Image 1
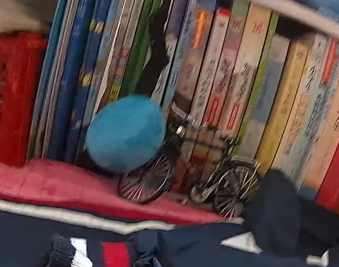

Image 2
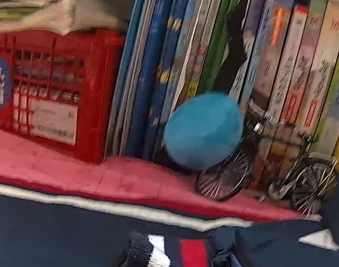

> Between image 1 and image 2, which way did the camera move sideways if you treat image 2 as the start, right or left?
right
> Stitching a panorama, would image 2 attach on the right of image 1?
no
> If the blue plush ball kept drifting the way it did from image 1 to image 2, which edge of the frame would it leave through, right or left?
right
